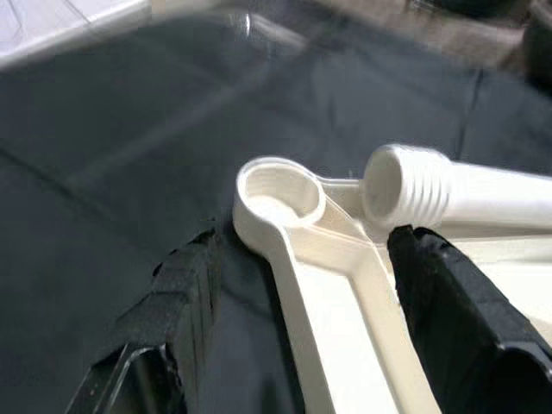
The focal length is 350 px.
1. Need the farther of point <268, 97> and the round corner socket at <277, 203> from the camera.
point <268, 97>
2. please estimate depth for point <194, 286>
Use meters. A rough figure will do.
0.08
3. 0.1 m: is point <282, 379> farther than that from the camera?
yes
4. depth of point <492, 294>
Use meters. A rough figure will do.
0.07
